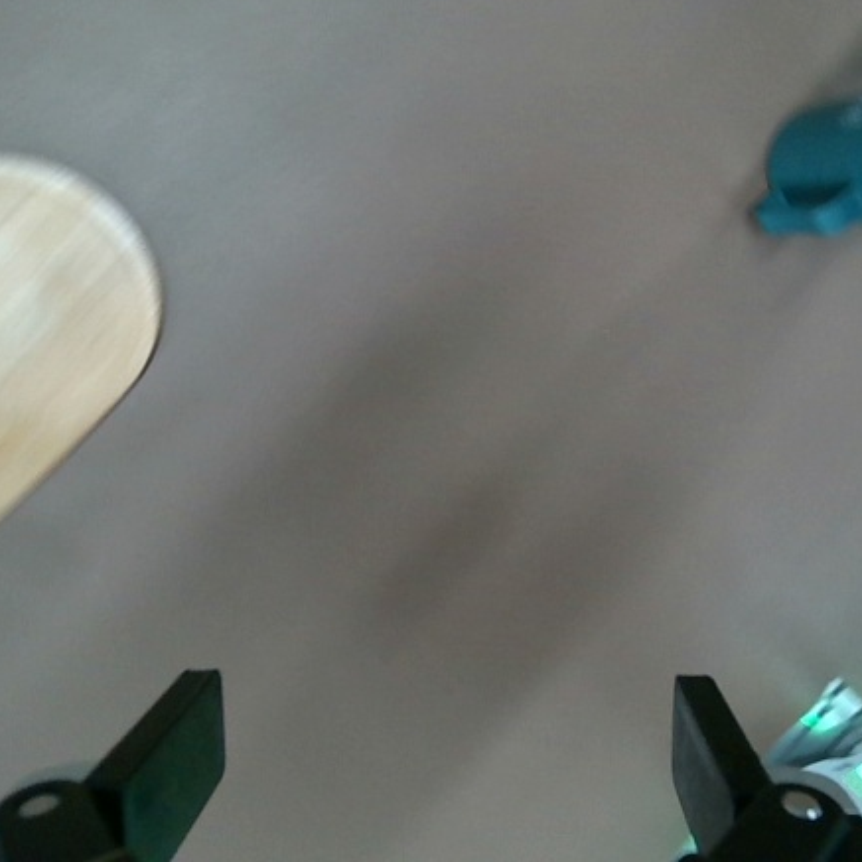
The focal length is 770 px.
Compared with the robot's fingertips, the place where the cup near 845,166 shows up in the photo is higher.
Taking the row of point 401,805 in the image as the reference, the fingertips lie above it.
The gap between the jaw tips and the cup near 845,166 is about 0.39 m.
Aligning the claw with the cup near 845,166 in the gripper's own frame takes 0.21 m to the right and 0.17 m up.
